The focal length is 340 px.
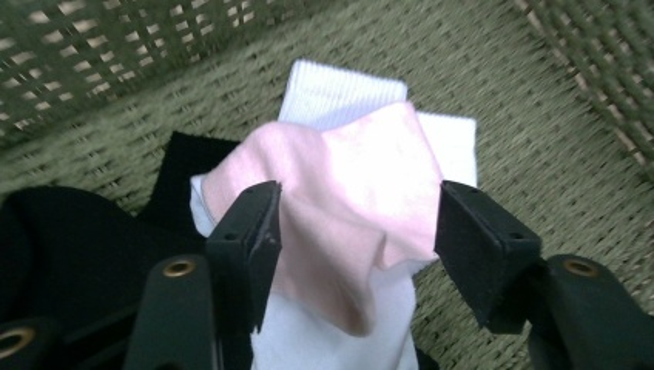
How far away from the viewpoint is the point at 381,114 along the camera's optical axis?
6.87 inches

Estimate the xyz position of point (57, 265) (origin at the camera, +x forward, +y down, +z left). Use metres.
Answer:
(0.153, 0.037, 0.124)

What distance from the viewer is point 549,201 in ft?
0.705

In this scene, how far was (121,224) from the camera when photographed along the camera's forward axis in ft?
0.504

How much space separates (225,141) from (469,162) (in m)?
0.144

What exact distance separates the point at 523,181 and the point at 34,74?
0.900ft

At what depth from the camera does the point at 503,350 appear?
188 millimetres

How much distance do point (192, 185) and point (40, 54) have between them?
0.087 metres

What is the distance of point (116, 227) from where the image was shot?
15.4 centimetres

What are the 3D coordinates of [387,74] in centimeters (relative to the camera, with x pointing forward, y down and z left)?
(21.9, -7.2, -4.0)

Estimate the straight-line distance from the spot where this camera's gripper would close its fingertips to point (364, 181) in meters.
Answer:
0.049

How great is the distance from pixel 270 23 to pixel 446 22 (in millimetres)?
124

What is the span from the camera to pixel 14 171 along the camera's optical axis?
173 millimetres

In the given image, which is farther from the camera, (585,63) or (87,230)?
(585,63)

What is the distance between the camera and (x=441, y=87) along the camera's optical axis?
0.223m

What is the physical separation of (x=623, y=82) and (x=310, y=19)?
20.6 centimetres

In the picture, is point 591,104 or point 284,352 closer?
point 284,352

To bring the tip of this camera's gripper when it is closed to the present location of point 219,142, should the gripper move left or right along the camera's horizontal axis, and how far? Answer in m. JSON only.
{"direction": "left", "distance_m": 0.069}

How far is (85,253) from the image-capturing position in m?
0.154

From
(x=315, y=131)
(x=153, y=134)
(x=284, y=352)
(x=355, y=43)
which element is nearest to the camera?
(x=284, y=352)

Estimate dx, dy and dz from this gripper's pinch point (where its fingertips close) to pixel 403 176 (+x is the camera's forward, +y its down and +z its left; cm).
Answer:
(5.3, -1.2, -2.8)

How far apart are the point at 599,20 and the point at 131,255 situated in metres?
0.299

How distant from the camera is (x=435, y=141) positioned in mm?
201

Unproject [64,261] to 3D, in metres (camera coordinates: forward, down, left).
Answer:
(0.153, 0.035, 0.121)

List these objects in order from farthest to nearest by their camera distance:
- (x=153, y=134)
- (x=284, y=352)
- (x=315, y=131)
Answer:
1. (x=153, y=134)
2. (x=315, y=131)
3. (x=284, y=352)

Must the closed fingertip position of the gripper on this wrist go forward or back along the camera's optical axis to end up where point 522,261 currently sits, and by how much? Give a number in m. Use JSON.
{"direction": "back", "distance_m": 0.045}
